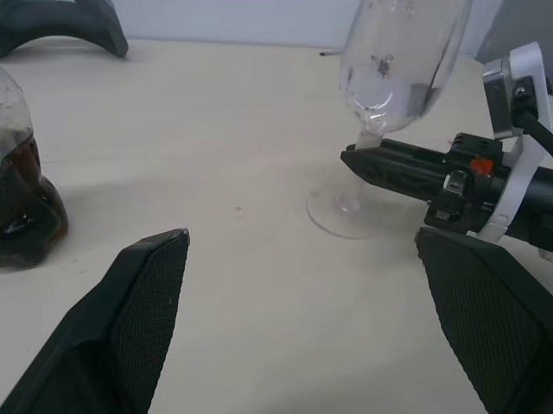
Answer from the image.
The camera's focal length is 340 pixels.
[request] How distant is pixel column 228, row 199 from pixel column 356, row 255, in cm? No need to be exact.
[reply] roughly 11 cm
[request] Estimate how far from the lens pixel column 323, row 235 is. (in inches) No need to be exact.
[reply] roughly 11 in
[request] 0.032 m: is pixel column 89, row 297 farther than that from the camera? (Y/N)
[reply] Y
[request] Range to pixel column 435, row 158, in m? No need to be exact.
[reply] roughly 0.24 m
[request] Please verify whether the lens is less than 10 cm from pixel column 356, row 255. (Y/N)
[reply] N
